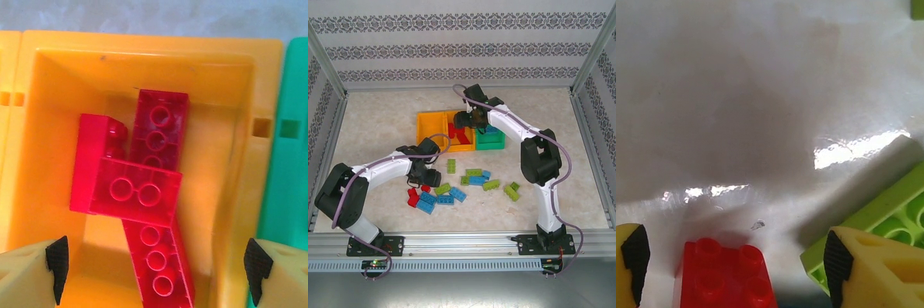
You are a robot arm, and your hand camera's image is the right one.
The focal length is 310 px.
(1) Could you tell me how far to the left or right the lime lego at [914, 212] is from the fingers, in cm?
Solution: Around 6.3 centimeters to the right.
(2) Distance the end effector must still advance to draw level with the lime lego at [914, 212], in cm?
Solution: 1.5 centimeters ahead.
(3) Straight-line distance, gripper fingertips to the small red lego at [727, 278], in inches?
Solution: The fingertips are 0.5 inches from the small red lego at [727, 278].
